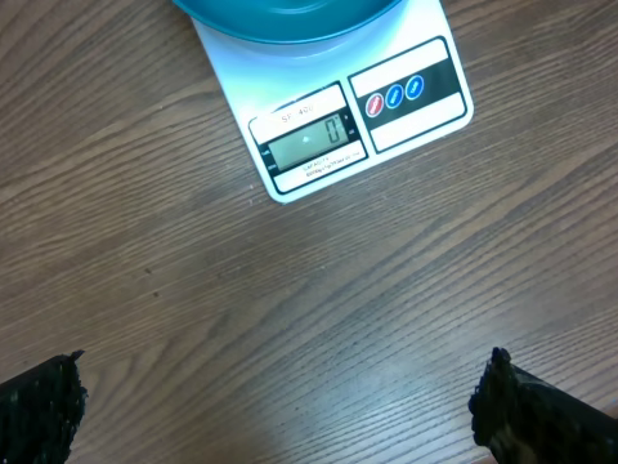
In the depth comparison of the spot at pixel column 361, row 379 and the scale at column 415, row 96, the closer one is the scale at column 415, row 96.
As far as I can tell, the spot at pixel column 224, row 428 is 331 millimeters from the camera.
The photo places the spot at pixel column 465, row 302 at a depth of 322 millimeters.
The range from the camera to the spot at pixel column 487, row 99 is 304 millimeters.
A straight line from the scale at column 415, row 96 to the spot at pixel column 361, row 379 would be 213 millimeters long.
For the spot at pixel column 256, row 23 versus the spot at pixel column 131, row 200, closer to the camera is the spot at pixel column 256, row 23.
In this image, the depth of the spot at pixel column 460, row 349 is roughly 326 millimeters.
